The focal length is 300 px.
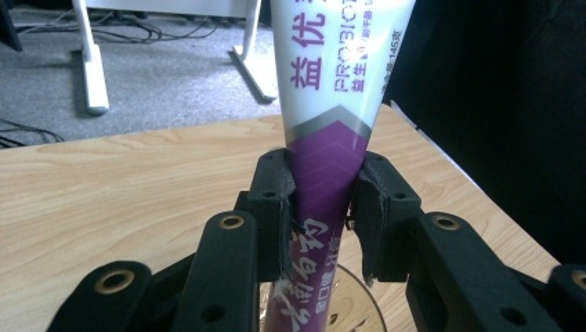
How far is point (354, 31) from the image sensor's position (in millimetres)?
74

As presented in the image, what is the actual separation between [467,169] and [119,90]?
4.894 feet

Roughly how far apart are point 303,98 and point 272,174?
2.3 cm

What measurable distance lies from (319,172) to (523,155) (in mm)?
1212

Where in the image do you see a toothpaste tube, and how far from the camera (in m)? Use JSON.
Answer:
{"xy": [331, 118], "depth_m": 0.082}

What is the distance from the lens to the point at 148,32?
1.69 meters

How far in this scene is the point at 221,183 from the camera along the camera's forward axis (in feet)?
1.02

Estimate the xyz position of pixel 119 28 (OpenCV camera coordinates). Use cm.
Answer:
(-95.9, -76.2, 164.5)

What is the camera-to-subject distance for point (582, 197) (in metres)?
0.89

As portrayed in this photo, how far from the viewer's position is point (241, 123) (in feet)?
1.27

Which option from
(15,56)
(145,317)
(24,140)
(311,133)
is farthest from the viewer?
(15,56)

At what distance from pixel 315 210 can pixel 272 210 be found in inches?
0.79

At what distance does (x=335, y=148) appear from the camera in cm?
8.5

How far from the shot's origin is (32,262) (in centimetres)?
21.8

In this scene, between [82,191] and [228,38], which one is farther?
[228,38]

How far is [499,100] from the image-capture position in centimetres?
106.4

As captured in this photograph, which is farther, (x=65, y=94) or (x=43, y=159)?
(x=65, y=94)

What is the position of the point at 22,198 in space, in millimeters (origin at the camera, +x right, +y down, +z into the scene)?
(-226, 27, 248)
